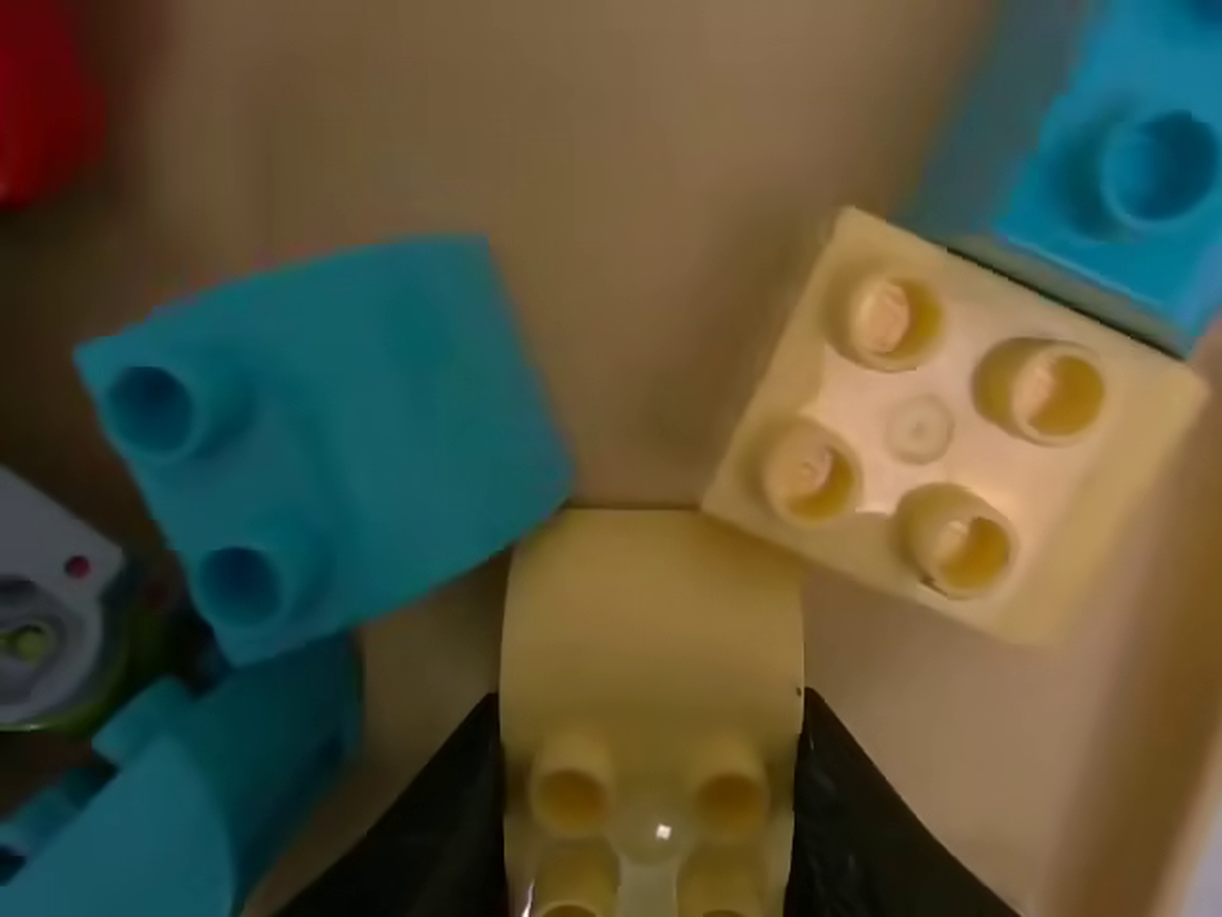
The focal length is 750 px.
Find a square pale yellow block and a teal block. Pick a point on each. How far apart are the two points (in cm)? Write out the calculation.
Square pale yellow block: at (951, 440), depth ≈ 7.1 cm
Teal block: at (329, 425), depth ≈ 6.4 cm
Offset across the image ≈ 5.7 cm
Depth offset = 7.1 - 6.4 = 0.7 cm
Total distance = √(offset across the image² + depth offset²) = √(5.7² + 0.7²) = 5.7 cm
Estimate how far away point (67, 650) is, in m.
0.070
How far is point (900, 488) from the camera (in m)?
0.073
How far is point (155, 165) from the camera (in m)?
0.089
